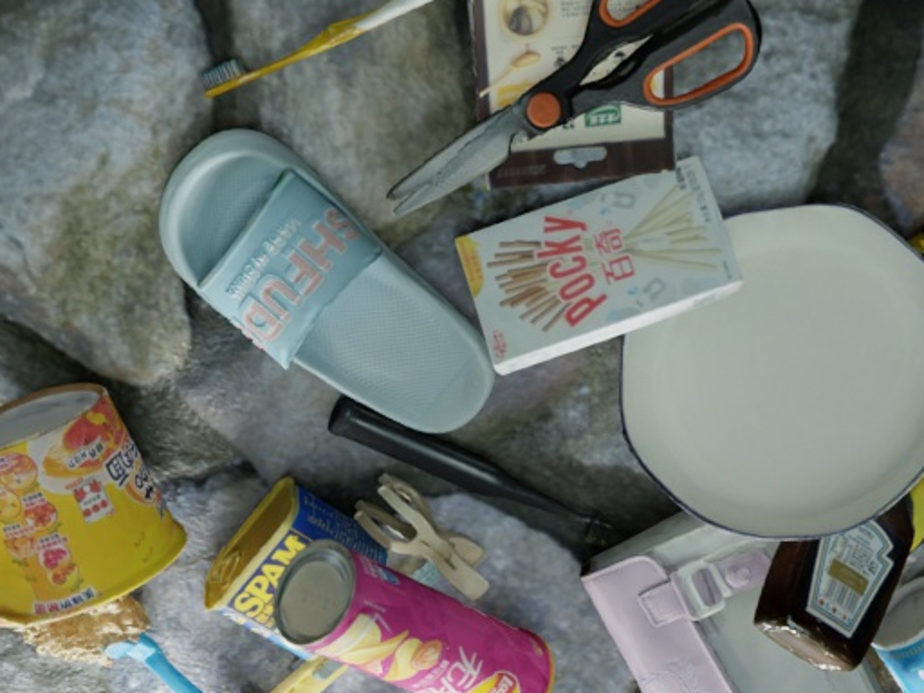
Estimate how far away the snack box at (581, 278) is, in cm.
100.0
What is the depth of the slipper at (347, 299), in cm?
99.9
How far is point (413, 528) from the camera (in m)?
1.087
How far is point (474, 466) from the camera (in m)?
1.079
